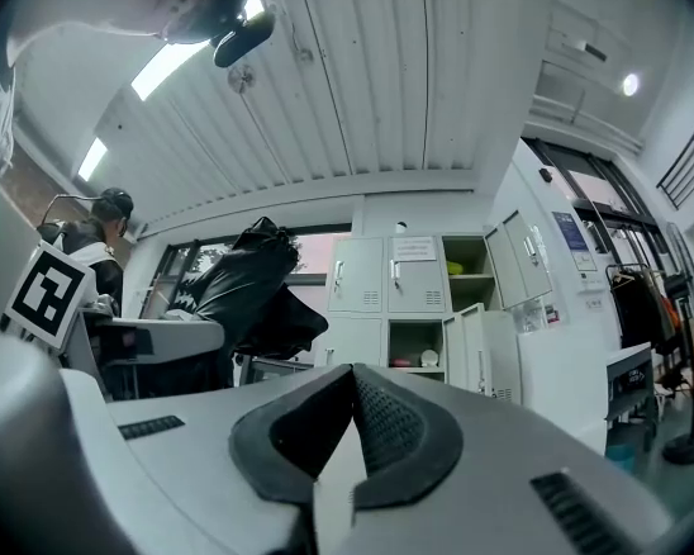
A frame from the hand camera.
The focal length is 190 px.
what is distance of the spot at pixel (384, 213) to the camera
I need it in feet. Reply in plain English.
The z-distance from the camera to the spot at pixel (384, 213) is 5.6 ft.

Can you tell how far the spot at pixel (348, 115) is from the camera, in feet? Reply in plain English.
The spot at pixel (348, 115) is at a depth of 4.3 ft.

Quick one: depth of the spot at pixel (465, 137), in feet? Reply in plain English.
The depth of the spot at pixel (465, 137) is 4.2 ft.

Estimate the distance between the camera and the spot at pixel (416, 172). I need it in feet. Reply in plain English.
The spot at pixel (416, 172) has a depth from the camera of 5.6 ft.

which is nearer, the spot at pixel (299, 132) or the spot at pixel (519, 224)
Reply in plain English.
Measured from the camera, the closer of the spot at pixel (299, 132) and the spot at pixel (519, 224) is the spot at pixel (519, 224).

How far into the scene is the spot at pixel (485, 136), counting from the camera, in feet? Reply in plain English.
The camera is separated from the spot at pixel (485, 136) by 3.8 ft.

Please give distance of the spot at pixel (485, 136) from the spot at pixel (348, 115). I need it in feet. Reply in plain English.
The segment joining the spot at pixel (485, 136) and the spot at pixel (348, 115) has a length of 3.9 ft.

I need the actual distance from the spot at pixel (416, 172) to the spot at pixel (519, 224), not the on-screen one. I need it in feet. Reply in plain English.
The direct distance between the spot at pixel (416, 172) and the spot at pixel (519, 224) works out to 4.3 ft.

